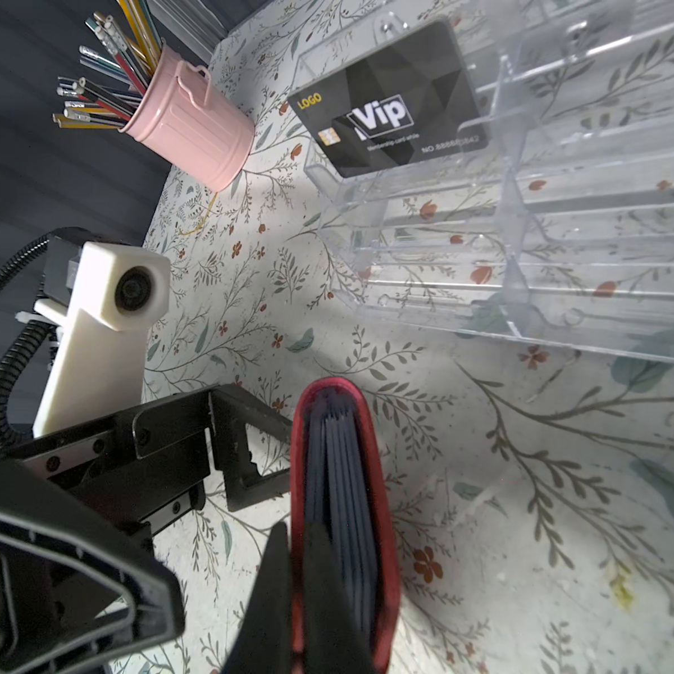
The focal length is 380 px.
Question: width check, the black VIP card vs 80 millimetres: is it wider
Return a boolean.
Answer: false

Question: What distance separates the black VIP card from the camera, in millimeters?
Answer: 171

